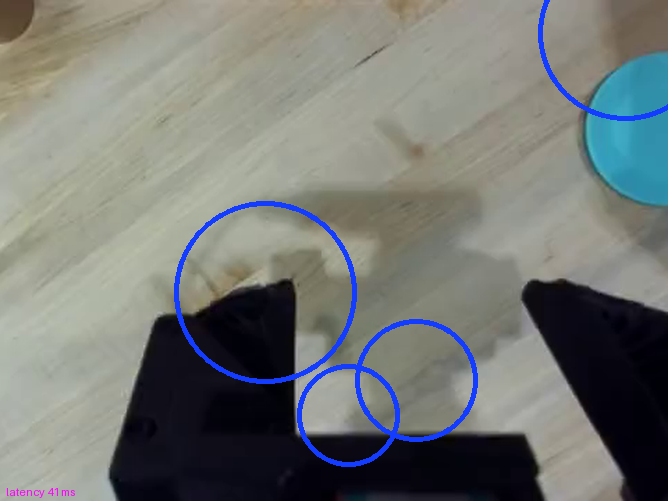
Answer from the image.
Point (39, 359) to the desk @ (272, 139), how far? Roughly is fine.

Approx. 27 cm

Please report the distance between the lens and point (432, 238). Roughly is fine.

Approx. 41 cm

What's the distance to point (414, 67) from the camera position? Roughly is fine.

Approx. 41 cm

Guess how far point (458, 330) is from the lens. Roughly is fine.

Approx. 41 cm

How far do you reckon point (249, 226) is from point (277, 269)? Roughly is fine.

Approx. 4 cm

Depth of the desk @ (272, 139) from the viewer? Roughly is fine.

Approx. 41 cm

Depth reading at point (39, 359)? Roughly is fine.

Approx. 41 cm

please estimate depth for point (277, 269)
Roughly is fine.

Approx. 41 cm

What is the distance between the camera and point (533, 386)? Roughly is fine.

Approx. 40 cm

